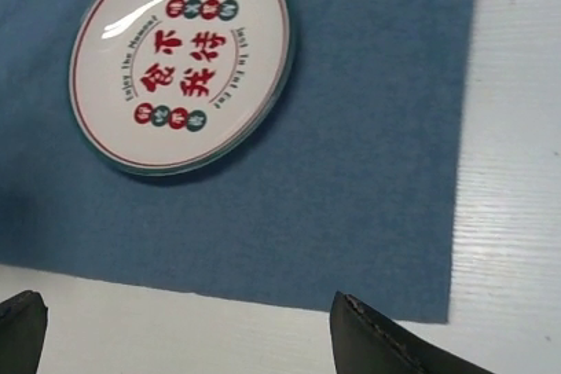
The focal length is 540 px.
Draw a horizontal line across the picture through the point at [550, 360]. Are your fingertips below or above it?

above

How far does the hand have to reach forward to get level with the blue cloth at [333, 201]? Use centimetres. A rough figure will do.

about 18 centimetres

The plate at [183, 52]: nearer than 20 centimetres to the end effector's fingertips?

no

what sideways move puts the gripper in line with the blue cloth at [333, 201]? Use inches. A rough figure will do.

right by 4 inches

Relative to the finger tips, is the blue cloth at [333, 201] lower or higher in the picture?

higher

